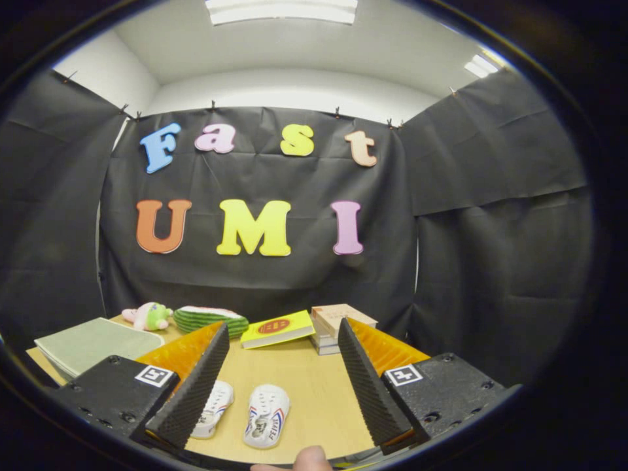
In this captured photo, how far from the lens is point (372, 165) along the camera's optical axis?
109.3 cm

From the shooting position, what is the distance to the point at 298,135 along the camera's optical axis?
1032 millimetres

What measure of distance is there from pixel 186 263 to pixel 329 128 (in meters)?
1.15

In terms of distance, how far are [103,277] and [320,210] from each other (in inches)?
51.58

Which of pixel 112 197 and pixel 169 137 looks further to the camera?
pixel 169 137

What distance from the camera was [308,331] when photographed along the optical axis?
2.105 ft

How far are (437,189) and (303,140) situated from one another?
769mm

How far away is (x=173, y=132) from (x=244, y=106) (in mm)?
457

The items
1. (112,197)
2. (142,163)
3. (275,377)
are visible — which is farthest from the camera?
(142,163)

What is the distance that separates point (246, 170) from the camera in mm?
964

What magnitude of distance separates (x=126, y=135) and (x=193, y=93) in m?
0.57

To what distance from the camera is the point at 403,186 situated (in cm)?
110.4

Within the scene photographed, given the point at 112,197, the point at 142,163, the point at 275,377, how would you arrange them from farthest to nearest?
the point at 142,163
the point at 112,197
the point at 275,377

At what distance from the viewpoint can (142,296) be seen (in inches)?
30.58

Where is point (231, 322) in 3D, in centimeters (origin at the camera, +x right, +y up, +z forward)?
(-28.8, -36.9, 66.6)

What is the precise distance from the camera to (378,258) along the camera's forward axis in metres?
1.06

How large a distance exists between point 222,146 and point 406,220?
42.84 inches

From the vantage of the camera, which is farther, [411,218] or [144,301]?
[411,218]

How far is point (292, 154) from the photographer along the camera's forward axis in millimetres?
1017

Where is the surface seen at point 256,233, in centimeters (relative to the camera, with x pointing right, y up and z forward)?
(-26.9, 1.3, 96.0)

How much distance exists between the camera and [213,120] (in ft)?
3.10

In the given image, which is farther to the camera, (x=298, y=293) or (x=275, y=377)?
(x=298, y=293)

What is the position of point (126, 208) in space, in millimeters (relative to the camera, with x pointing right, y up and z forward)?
(-982, 175, 778)
